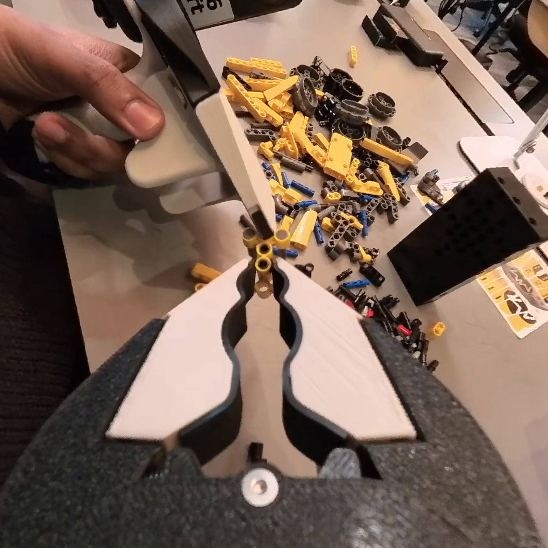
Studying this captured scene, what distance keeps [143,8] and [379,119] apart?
0.343m

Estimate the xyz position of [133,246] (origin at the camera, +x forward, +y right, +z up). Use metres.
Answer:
(0.213, -0.097, 0.018)

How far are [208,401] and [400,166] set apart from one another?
14.43 inches

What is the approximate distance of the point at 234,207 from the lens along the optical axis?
0.854ft

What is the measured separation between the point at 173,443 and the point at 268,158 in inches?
10.92

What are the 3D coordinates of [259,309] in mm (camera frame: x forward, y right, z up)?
(222, -11, -26)

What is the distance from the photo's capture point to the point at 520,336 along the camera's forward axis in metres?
0.300

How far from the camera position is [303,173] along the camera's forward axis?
31.2 centimetres

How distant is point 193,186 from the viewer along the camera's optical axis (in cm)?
18.4

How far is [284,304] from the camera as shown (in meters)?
0.105

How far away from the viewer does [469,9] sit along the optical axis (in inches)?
142.46

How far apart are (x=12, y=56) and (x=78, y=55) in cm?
3.7

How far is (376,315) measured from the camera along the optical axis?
25.3cm

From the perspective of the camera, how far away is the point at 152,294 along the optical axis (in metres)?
0.201

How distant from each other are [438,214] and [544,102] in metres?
3.333

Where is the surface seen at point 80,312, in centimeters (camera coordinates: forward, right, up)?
(18.1, -11.5, -2.3)

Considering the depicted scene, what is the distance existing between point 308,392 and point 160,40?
0.159 meters

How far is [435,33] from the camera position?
64.6cm

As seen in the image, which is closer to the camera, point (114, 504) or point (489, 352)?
point (114, 504)
